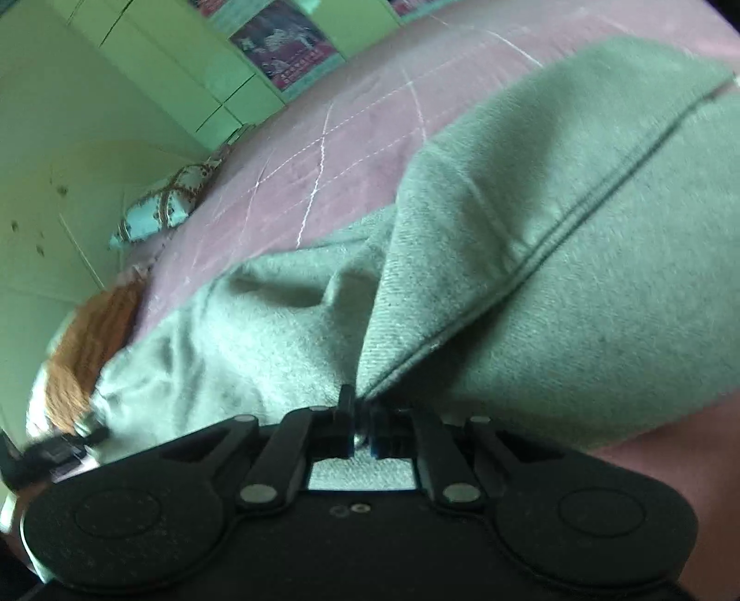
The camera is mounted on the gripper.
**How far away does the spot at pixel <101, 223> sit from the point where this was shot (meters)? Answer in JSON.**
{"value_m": 1.069}

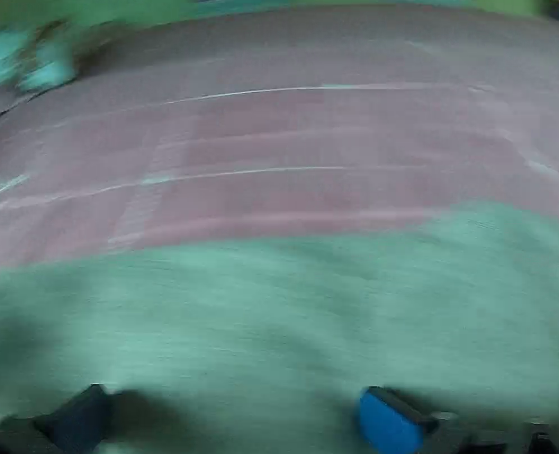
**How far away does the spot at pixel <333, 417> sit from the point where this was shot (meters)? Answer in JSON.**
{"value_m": 0.127}

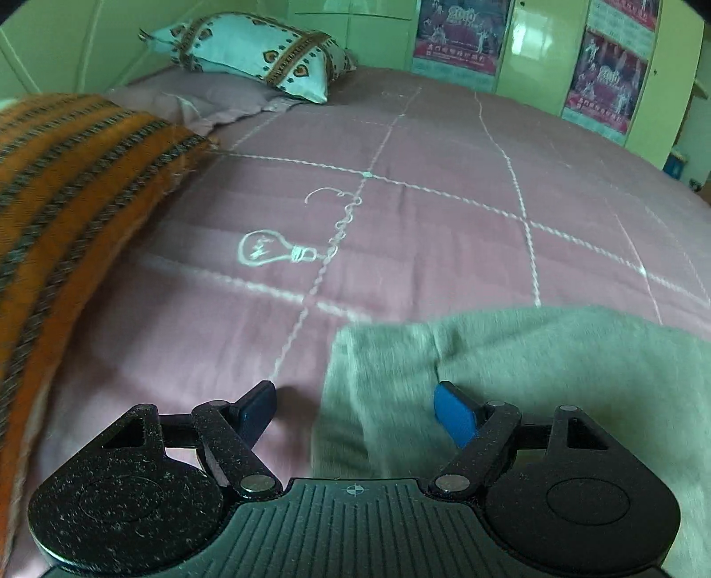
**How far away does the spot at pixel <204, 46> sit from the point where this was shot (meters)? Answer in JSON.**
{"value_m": 0.378}

